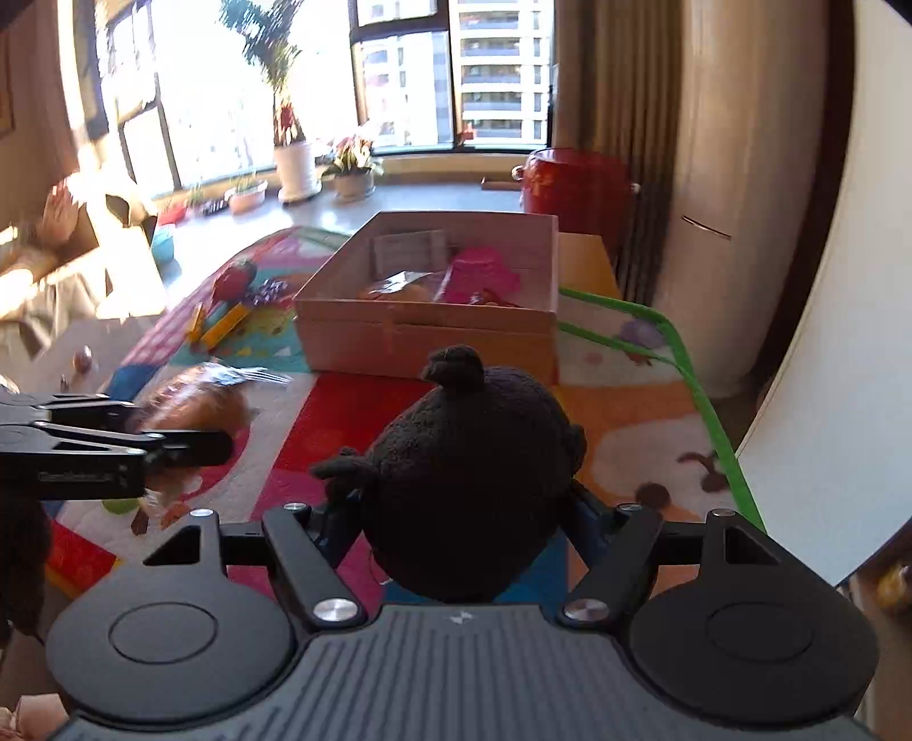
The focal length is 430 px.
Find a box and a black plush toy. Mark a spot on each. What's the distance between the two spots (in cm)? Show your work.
Box: at (349, 336), depth ≈ 30.4 cm
Black plush toy: at (463, 484), depth ≈ 9.8 cm
Difference across the image ≈ 10.2 cm
Depth difference = 30.4 - 9.8 = 20.6 cm
Straight-line distance = sqrt(difference across the image^2 + depth difference^2) = sqrt(10.2^2 + 20.6^2) = 23.0 cm
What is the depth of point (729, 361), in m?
0.930
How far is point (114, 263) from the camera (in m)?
1.176
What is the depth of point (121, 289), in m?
1.233
